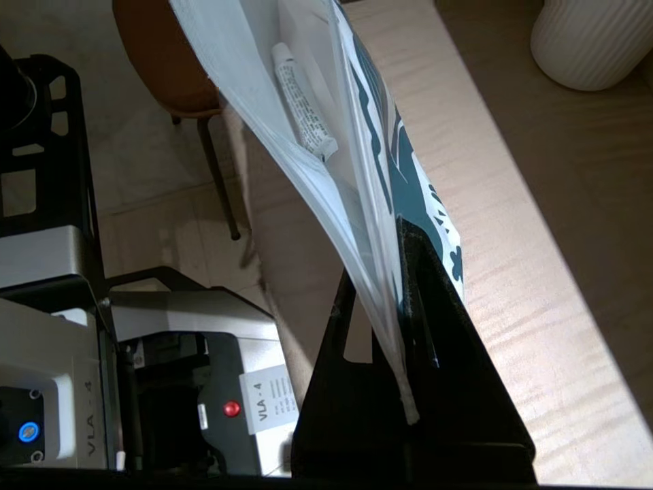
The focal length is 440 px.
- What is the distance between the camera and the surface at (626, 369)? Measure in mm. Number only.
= 285
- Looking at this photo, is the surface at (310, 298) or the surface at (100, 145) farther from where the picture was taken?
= surface at (100, 145)
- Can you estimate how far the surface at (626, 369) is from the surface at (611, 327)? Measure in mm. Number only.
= 29
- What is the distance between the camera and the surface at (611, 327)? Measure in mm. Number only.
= 295
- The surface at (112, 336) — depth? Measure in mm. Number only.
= 464
